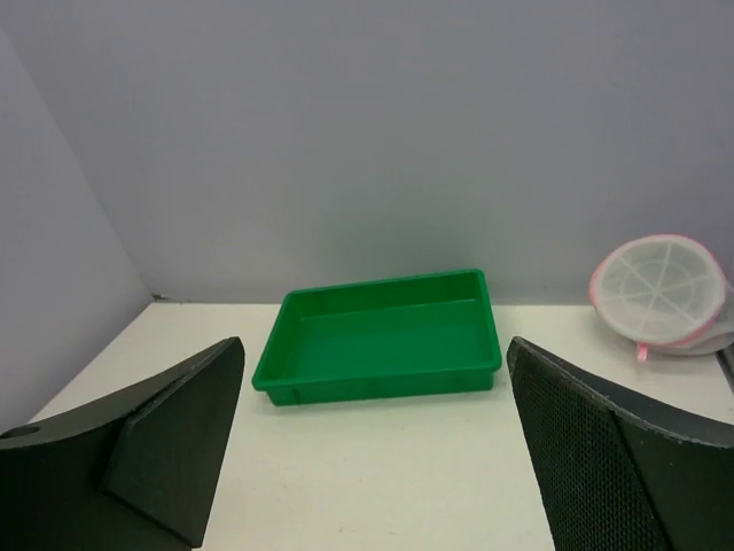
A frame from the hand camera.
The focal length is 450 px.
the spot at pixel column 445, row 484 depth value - 548 millimeters
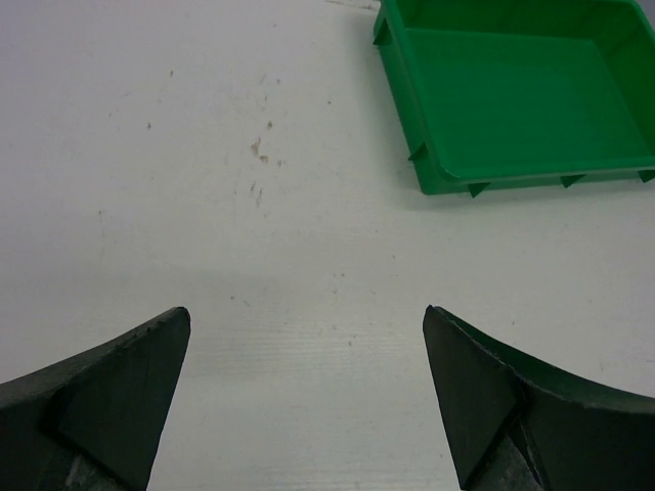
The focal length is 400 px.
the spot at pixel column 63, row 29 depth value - 363 millimeters
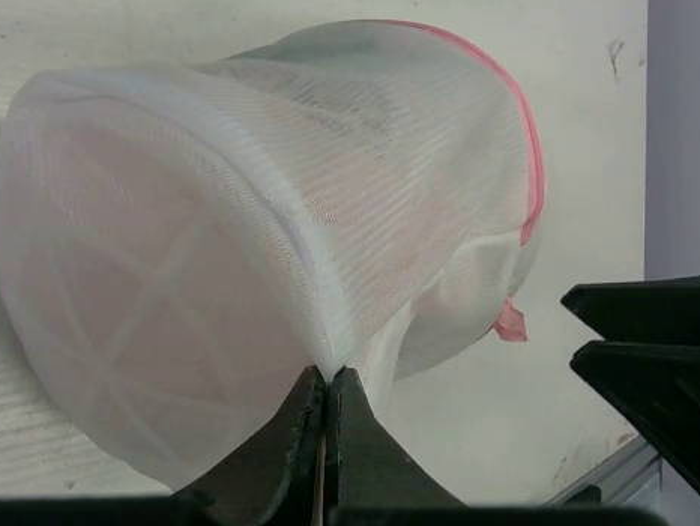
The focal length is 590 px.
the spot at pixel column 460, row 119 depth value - 202 millimeters
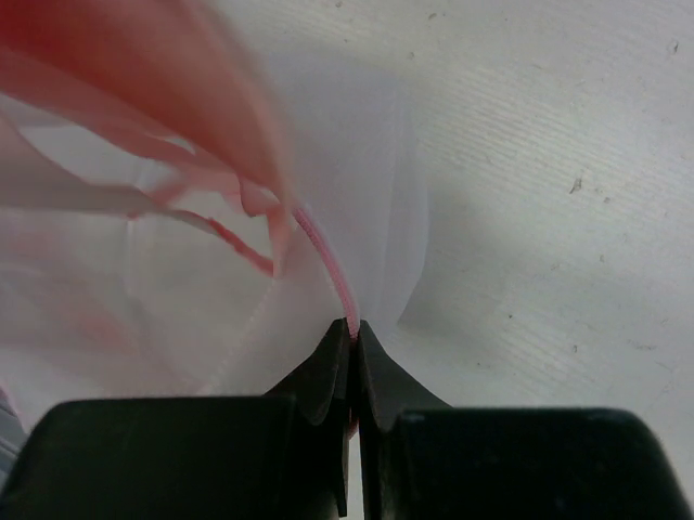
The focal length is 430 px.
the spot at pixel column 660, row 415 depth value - 204 millimeters
